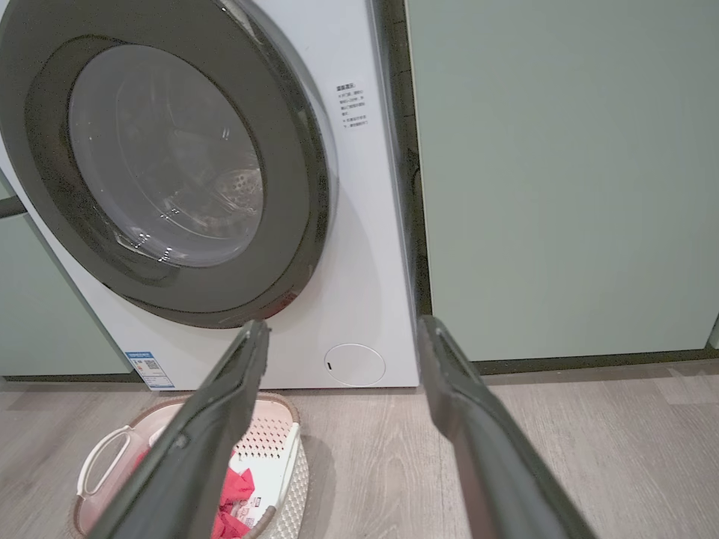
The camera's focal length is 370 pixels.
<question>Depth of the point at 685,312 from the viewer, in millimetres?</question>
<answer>around 559 millimetres</answer>
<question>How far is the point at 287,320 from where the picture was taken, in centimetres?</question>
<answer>around 64 centimetres</answer>
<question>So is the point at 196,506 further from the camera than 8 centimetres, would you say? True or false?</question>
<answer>false</answer>
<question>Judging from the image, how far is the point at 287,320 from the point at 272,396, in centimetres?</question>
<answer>around 13 centimetres</answer>
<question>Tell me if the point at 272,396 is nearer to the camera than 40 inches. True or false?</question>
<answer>true</answer>
